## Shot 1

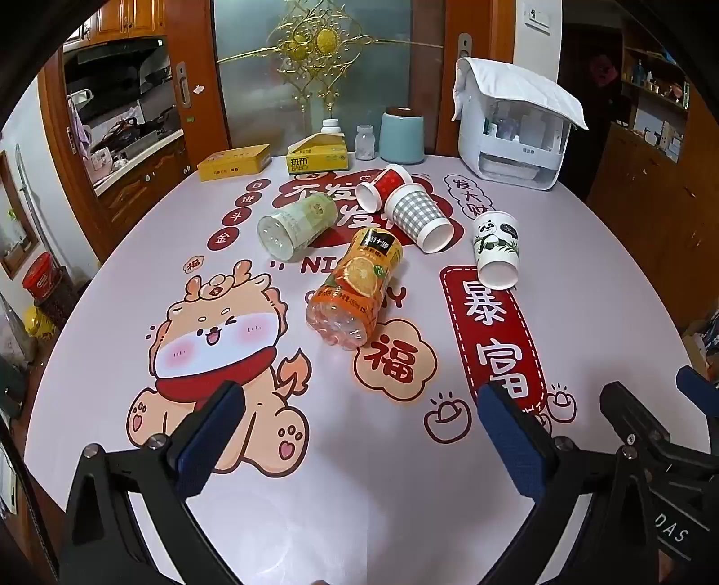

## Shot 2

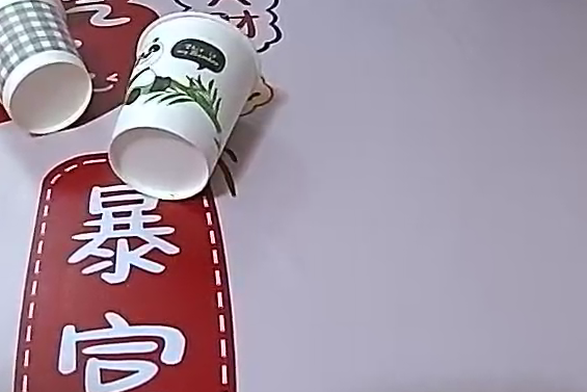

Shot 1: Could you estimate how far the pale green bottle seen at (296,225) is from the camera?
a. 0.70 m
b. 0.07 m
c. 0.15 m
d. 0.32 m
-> d. 0.32 m
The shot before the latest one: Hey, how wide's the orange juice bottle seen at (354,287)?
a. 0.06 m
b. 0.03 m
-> a. 0.06 m
